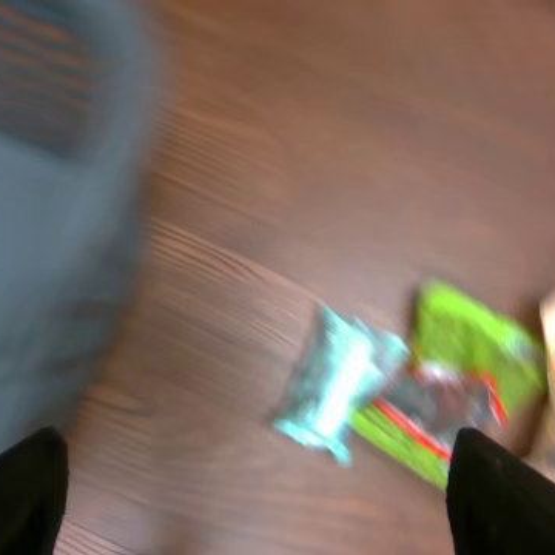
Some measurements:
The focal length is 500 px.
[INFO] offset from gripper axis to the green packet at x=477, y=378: 197 millimetres right; 197 millimetres down
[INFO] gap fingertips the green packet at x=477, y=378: 397 millimetres
